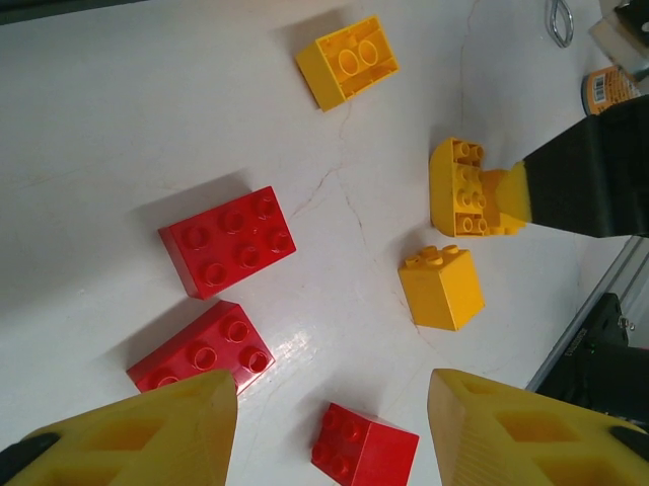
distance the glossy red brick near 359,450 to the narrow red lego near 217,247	0.114 m
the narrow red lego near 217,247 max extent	0.049 m
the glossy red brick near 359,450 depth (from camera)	0.184 m
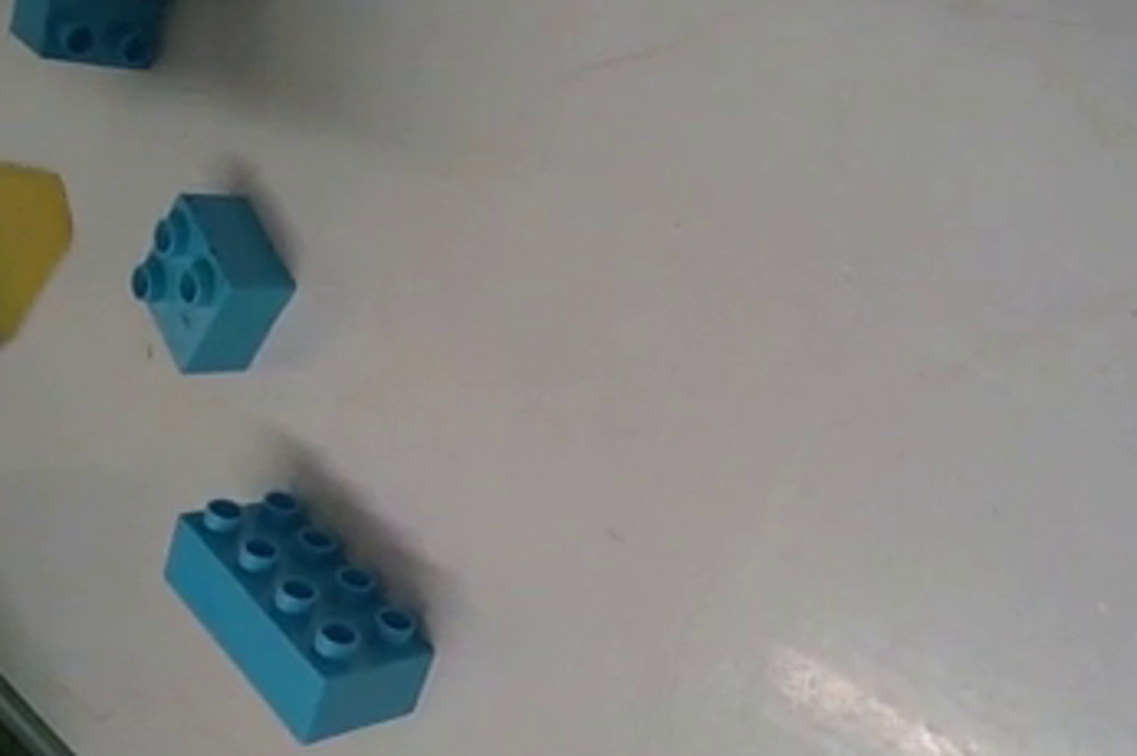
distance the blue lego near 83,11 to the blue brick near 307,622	0.170 m
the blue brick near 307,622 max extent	0.065 m
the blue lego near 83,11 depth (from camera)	0.329 m
